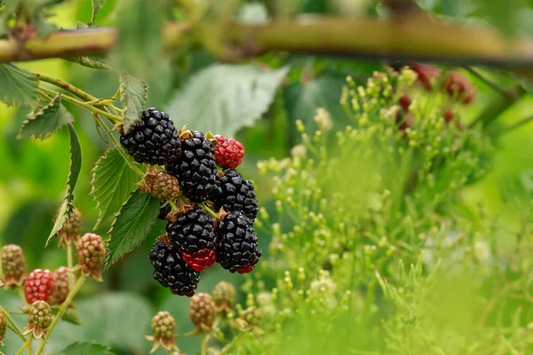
Operator: Is the ripe black blackberry at (195, 167) small enough across to fit a 35 mm opening? (Y/N)
Robot: Y.
Operator: Longest side of the ripe black blackberry at (195, 167) — how long? (Unit: mm) No need to be exact. Tell me briefly.
Robot: Around 25 mm, longest side.
Operator: What's the distance to the ripe black blackberry at (195, 167) from the camera position? (Unit: mm) No need to be exact. Answer in a sentence.
Robot: The depth is 366 mm.
